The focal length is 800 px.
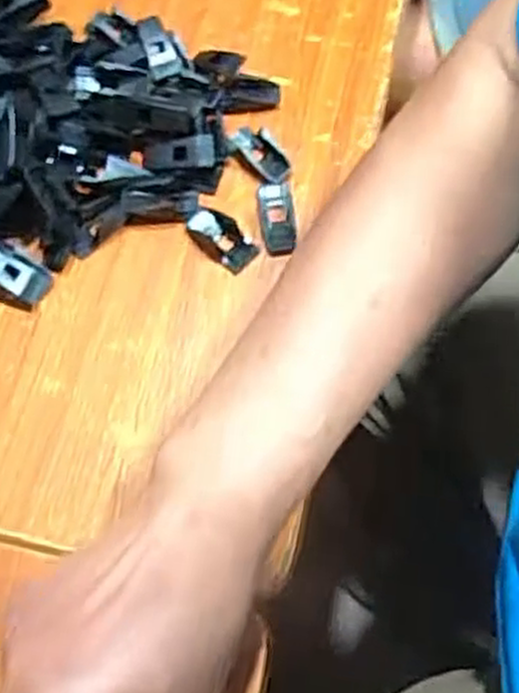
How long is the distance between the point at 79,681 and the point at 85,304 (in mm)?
195

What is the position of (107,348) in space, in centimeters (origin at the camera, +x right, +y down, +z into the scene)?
(-7.7, -0.1, 40.4)

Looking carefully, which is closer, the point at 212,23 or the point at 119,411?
the point at 119,411

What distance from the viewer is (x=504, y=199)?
0.294 metres

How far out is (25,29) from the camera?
0.482 m

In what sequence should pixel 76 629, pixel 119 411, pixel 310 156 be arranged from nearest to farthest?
pixel 76 629
pixel 119 411
pixel 310 156

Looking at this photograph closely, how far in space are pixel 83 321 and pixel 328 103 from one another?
0.610 feet

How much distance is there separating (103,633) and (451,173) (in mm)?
203

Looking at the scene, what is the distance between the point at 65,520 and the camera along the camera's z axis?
1.226 ft

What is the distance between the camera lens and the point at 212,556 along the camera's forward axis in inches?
11.39

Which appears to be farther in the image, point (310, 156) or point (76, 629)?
point (310, 156)

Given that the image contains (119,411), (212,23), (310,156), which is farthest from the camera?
(212,23)

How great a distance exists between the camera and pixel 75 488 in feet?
1.246

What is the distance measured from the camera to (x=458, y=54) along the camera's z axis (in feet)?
1.013

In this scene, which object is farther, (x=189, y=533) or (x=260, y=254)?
(x=260, y=254)

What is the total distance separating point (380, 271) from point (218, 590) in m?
0.127

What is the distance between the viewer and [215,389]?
0.308m

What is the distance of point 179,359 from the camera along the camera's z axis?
39.6cm

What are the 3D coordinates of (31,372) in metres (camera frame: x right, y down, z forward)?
(-0.115, 0.011, 0.405)

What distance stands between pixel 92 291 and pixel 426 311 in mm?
189

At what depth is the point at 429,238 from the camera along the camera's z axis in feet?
0.980

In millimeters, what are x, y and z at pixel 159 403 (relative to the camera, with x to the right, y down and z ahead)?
(-48, 26, 389)

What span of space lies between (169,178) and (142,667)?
244 millimetres
